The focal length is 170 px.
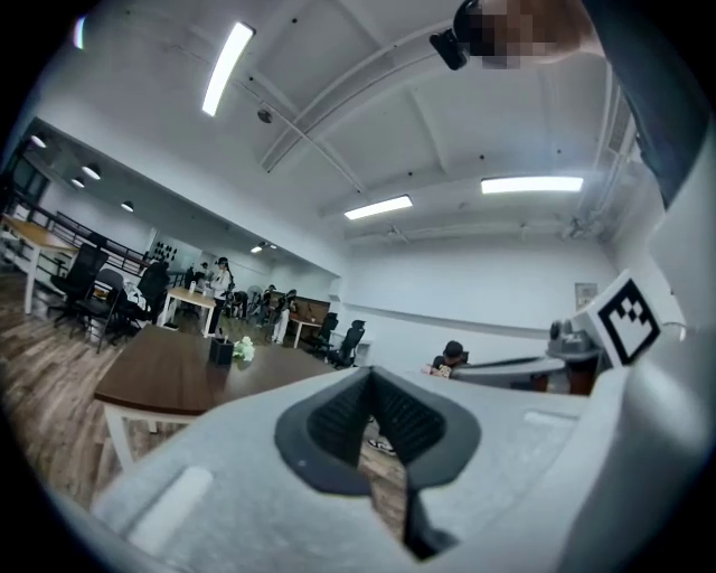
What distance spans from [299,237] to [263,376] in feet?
10.403

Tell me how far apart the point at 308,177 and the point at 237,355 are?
322.7cm

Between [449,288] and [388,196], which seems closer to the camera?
[388,196]

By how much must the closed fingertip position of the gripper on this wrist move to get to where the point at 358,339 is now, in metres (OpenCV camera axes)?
(-0.144, 0.924, 2.751)

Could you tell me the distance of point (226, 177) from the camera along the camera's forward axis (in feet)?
6.937

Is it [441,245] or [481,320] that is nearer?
[481,320]

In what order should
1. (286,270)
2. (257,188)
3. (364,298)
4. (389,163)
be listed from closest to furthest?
1. (389,163)
2. (257,188)
3. (364,298)
4. (286,270)

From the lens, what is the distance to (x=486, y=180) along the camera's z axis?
1446 millimetres

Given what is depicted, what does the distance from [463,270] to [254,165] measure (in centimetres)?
439.6

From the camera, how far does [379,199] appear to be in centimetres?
263.8

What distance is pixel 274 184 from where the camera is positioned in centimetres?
282.2

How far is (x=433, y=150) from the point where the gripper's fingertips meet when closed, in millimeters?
2687

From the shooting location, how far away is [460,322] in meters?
2.755

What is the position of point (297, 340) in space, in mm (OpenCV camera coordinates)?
(-1814, 1493, 4110)

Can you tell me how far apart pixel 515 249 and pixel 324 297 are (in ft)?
15.512

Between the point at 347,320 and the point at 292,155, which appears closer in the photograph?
the point at 292,155

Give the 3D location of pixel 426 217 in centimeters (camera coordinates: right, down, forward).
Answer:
(117.4, -129.1, 306.0)

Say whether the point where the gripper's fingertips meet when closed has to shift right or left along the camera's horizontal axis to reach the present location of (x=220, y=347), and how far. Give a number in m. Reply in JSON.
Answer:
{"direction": "left", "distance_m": 0.691}

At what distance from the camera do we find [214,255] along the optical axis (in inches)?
175.18

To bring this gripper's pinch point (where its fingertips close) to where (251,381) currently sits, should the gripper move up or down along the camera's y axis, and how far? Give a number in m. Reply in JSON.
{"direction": "down", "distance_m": 0.389}

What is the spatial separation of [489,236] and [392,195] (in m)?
1.989

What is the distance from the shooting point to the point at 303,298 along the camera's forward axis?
550.8 centimetres

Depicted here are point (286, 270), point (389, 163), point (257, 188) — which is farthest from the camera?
point (286, 270)

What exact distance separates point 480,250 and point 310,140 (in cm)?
321.0

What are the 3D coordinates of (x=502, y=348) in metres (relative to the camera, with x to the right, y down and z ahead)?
(2.236, 1.064, 2.225)

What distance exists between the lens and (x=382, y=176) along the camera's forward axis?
8.255 ft

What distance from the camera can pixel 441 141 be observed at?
65.06 inches
